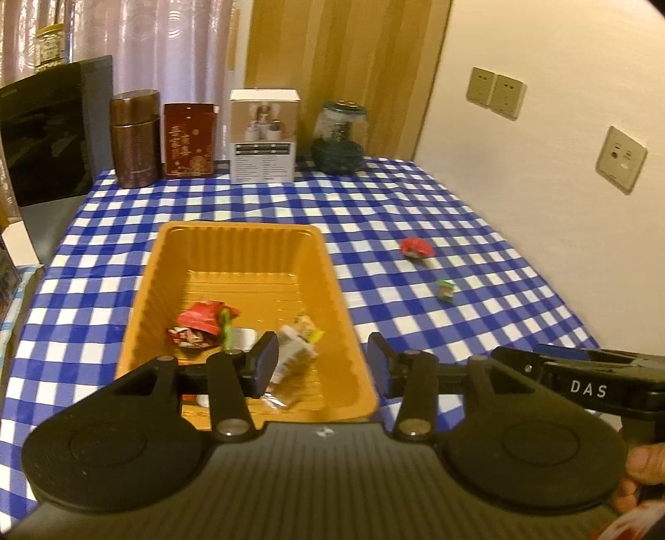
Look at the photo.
Who's farther from the camera here, point x=274, y=112 or the red wrapped snack at x=416, y=248? point x=274, y=112
I'm wondering how far the orange plastic tray at x=245, y=249 is from the red tin at x=188, y=141. about 32.1 cm
The orange plastic tray at x=245, y=249 and the red tin at x=188, y=141: which one is nearer to the camera? the orange plastic tray
How far into the scene is the brown canister at x=134, y=139, counting from the camera? about 49.6 cm
How far is the small green wrapped snack at x=445, y=290 from me, looking through this camera? about 42.9 cm
Give me the range from the camera to the white box at x=263, y=137. about 56.6 cm
Looking at this photo, what's the depth of point x=471, y=229? about 60.9 cm
Quick one: point x=360, y=240 nearer the lens than point x=352, y=109? yes
